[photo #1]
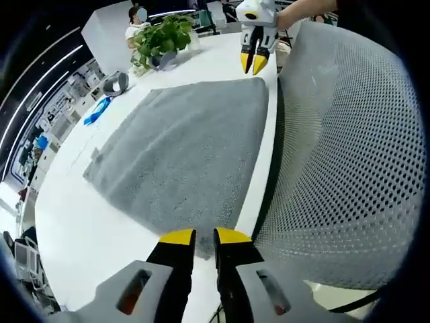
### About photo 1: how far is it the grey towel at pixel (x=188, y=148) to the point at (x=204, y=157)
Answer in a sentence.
In the real scene, the grey towel at pixel (x=188, y=148) and the point at (x=204, y=157) are separated by 3.5 centimetres, point to point.

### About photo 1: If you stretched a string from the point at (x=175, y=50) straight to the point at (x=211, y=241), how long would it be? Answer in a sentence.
The distance separating the point at (x=175, y=50) and the point at (x=211, y=241) is roughly 77.3 centimetres.

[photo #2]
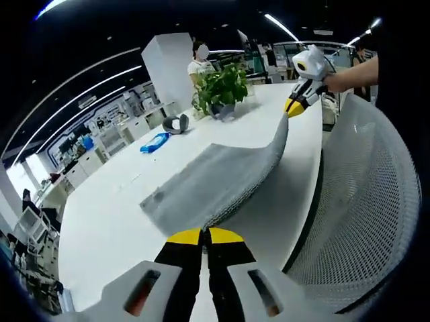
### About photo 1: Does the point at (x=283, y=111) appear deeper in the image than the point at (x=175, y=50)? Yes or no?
No

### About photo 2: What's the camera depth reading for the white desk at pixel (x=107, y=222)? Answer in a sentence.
Looking through the camera, the white desk at pixel (x=107, y=222) is about 35.0 centimetres away.

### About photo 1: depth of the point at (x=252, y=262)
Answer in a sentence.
Along the camera's viewing axis, the point at (x=252, y=262) is 6.1 centimetres out.

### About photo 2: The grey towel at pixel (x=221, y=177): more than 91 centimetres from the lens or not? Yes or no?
No

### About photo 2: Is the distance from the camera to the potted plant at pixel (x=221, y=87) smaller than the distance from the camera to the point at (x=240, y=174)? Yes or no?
No

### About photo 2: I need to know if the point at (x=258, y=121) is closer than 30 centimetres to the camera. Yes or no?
No

